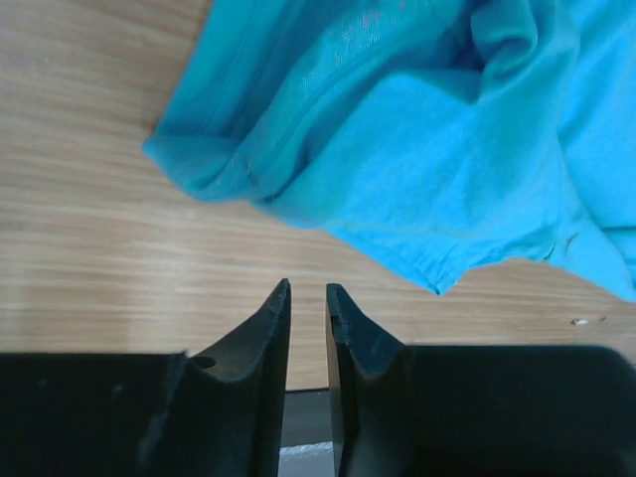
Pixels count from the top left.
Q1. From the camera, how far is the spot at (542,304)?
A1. Roughly 33.2 centimetres.

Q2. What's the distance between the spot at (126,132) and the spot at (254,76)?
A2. Estimated: 5.1 centimetres.

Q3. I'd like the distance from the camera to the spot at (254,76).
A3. Depth: 13.7 centimetres.

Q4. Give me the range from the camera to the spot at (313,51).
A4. 12.1 centimetres or so.

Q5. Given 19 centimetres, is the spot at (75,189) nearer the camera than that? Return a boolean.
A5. true

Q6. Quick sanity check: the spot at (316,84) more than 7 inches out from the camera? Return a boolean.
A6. false

